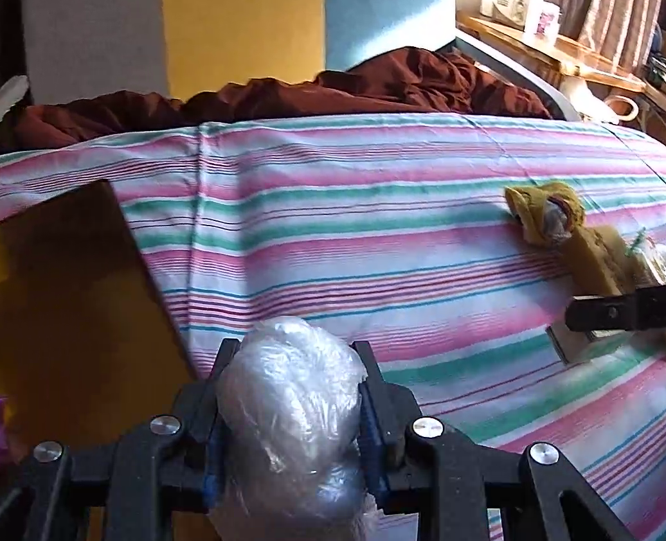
<question>How far is it from the open gold-lined box at (52,286) over to point (207,58) (centimeters)? Tell me briefly.</question>
<answer>75.2 cm</answer>
<question>Is point (240,474) nearer the camera than the open gold-lined box at (52,286) is?</question>
<answer>yes</answer>
<question>Along the viewing direction, how far away is point (406,349) (centimeters)? Tell me briefly.</question>
<answer>It's 23.7 cm away.</answer>
<question>How far back from the lens is point (17,381) (centimeters)? Tell me briefly.</question>
<answer>It's roughly 18.8 cm from the lens.</answer>
<question>What's the distance from my viewpoint to point (206,399) (centimeters)? Tell me briefly.</question>
<answer>Maybe 8.4 cm.</answer>
<question>What's the distance from my viewpoint to point (285,386) (centimeters)? Tell me briefly.</question>
<answer>Its depth is about 8.1 cm.</answer>
<question>Not the pixel distance, the real one: how far is point (406,349) from point (206,399) (centimeters)? Tell me briefly.</question>
<answer>My estimate is 17.1 cm.</answer>
<question>Along the viewing direction, how far away is point (207,58) (centimeters)? Tell me briefly.</question>
<answer>Somewhere near 79.0 cm.</answer>
